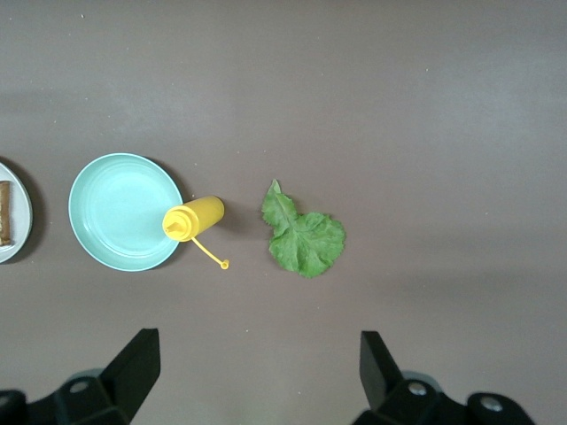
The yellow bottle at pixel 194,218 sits 439 mm from the camera.
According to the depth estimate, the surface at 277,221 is 564 mm from the camera.
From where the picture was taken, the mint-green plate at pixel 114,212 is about 584 mm away.
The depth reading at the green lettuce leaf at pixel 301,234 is 562 mm.
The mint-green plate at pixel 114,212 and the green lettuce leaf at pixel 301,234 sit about 321 mm from each other.
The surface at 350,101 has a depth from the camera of 532 mm.
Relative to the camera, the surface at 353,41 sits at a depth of 517 mm.
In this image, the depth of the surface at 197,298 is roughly 607 mm.
